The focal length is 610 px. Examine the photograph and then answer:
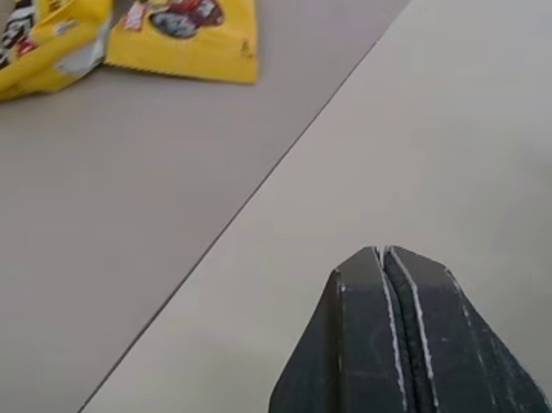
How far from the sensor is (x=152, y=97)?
287 mm

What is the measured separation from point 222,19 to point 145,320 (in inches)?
6.50

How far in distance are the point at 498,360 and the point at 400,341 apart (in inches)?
0.44

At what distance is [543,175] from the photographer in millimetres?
237

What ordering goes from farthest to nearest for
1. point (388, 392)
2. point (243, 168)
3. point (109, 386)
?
point (243, 168) → point (109, 386) → point (388, 392)

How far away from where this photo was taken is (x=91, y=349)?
0.195m

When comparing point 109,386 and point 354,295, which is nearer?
point 354,295

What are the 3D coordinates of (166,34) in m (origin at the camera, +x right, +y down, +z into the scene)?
(-0.050, -0.080, 0.292)

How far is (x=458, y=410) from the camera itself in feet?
0.192

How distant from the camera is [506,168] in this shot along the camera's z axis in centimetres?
24.3

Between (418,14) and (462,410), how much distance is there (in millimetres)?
316

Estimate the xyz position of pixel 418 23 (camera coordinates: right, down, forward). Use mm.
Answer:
(79, -101, 333)

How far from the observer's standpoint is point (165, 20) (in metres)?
0.297

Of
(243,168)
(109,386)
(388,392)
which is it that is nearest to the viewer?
(388,392)

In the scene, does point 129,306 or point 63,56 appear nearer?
point 129,306

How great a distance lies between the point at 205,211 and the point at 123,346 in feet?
0.205

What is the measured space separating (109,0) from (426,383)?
0.276 m

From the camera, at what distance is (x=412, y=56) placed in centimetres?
30.9

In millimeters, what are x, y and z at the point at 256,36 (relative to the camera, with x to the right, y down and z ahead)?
(-10, -90, 326)

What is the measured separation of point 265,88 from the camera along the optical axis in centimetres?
29.1

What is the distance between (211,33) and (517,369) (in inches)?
10.21

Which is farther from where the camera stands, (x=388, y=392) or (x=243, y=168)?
(x=243, y=168)

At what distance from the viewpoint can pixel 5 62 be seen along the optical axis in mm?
271
